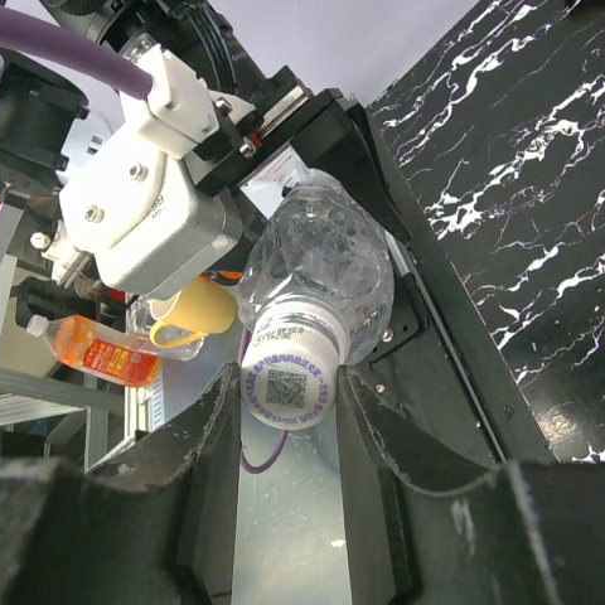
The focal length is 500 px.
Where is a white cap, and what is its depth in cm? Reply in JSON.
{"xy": [290, 362], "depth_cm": 13.9}
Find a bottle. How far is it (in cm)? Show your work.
Position in the image: (86, 345)
Edges: (28, 325), (157, 369)
Apparent size = sqrt((157 - 28)^2 + (369 - 325)^2) = 136 px
Physical size: about 20.9 cm
Distance from the camera = focal length * physical size / apparent size = 500 * 20.9 / 136 = 76.8 cm
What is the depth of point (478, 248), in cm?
47.4
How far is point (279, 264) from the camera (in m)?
0.188
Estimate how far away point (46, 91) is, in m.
0.395
